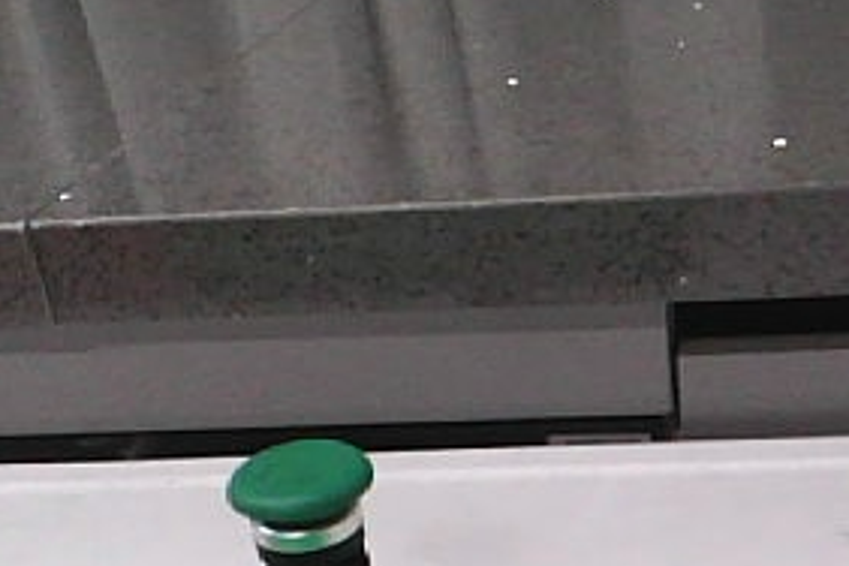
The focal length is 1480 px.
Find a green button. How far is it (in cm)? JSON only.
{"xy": [299, 483], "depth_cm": 38.7}
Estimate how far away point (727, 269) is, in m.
0.509
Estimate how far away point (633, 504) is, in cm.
51.7
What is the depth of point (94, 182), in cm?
56.9
